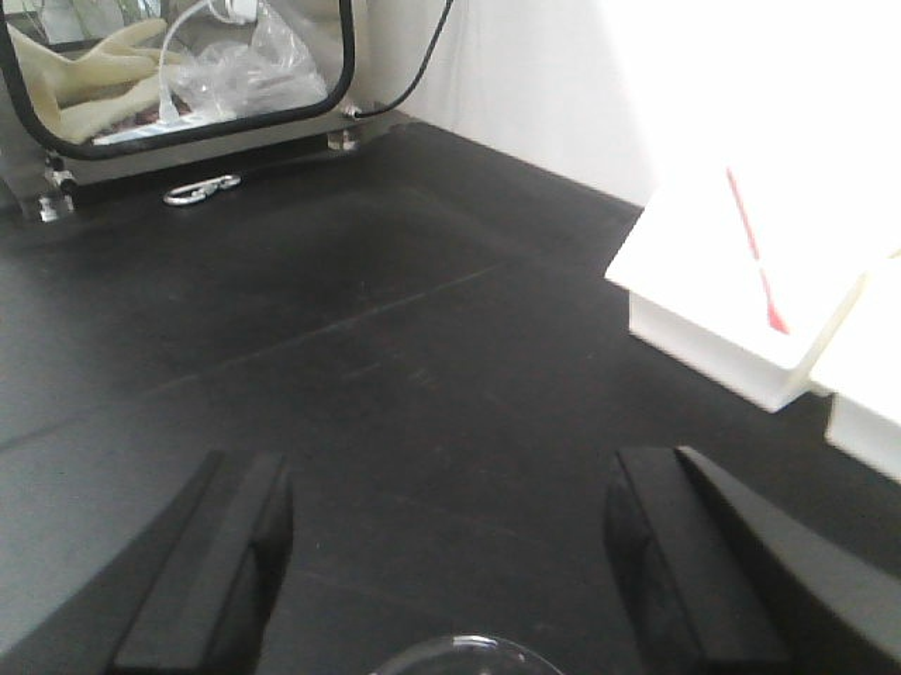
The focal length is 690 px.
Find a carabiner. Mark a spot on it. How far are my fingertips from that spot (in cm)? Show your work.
Where the fingertips would meet: at (452, 490), depth ≈ 12.0 cm
Carabiner: at (197, 189), depth ≈ 85.1 cm
Forward = object depth - fingertip depth = 85.1 - 12.0 = 73.1 cm
Right of the fingertips ≈ -31.1 cm
Down from the fingertips ≈ -18.9 cm
Total distance = sqrt(forward^2 + right^2 + down^2) = sqrt(73.1^2 + (-31.1)^2 + (-18.9)^2) = 81.7 cm
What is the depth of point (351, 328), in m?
0.583
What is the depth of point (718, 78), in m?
0.667
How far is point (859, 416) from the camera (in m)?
0.424
